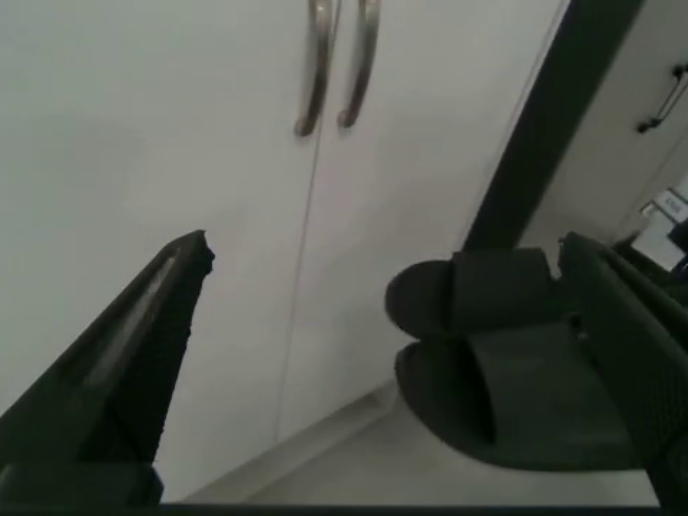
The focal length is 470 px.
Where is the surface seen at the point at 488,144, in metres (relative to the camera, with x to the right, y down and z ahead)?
(0.151, -0.120, 0.488)

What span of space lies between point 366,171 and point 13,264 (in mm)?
246

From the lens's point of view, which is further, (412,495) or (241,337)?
(412,495)

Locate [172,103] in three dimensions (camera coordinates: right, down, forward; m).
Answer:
(-0.090, -0.081, 0.245)

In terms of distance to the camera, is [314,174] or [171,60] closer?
[171,60]

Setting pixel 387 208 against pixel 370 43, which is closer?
pixel 370 43

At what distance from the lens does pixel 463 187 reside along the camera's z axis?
49.7 cm

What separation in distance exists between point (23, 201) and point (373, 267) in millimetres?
301

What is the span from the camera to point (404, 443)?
83.5 cm

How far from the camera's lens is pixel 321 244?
389mm

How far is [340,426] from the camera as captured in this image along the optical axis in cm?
68.2

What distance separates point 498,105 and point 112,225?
0.374 metres

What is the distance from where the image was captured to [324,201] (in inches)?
14.33

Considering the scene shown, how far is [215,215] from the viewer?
0.301m

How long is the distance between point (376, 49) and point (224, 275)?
18.9cm

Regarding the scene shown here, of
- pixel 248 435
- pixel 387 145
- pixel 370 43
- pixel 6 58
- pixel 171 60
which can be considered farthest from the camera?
pixel 248 435

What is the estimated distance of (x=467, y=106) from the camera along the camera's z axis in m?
0.429

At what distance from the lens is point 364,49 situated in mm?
306

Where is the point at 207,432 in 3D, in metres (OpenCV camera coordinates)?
(-0.126, 0.160, 0.424)

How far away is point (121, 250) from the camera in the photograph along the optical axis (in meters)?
0.269

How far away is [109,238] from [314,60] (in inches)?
6.38

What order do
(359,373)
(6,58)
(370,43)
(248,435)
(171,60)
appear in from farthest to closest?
(359,373) → (248,435) → (370,43) → (171,60) → (6,58)

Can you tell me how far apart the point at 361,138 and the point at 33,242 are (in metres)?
0.225
